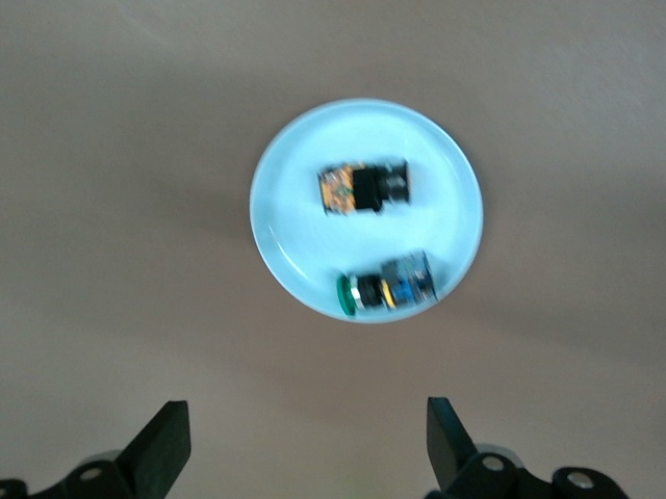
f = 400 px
Between the green-capped switch at pixel (387, 291) and the surface at (94, 316), which is further from where the shot was taken?

The surface at (94, 316)

What depth would a depth sensor at the camera report for the orange switch at pixel (363, 187)?

298 millimeters

Please tell me the depth of the blue plate at pixel (446, 165) as seen from the camera.

312 millimeters

how far away is the surface at (604, 325) from the camera in this shot

348 millimeters

does the camera sit more than 210 millimeters from the surface at (57, 139)

Yes

quick q: the surface at (634, 293) farther from cam than the surface at (495, 441)?

No

Using depth, how far is the green-capped switch at pixel (387, 291) from the orange switch at pixel (363, 187)?

86 millimeters

